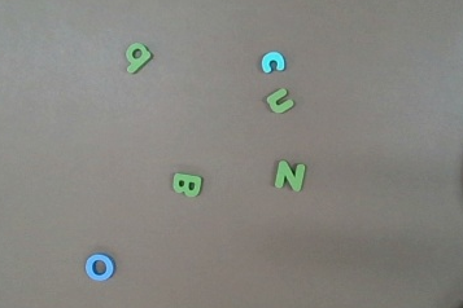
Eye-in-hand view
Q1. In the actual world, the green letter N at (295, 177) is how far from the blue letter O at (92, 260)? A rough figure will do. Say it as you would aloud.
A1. ten inches

